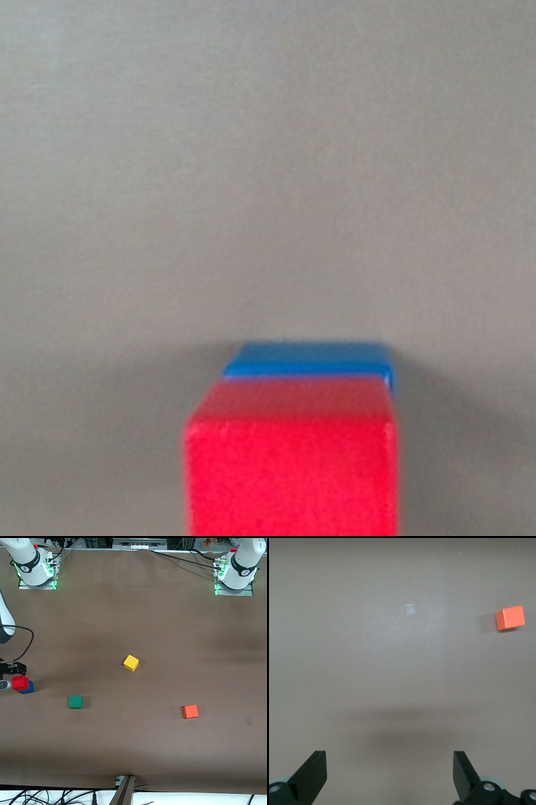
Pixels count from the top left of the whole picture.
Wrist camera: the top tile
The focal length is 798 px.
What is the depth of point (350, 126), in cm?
26.4
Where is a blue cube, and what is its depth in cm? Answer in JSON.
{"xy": [309, 362], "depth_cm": 25.2}
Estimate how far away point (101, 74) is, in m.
0.263
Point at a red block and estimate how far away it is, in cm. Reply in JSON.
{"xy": [290, 506], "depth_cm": 18.5}
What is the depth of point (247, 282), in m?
0.275
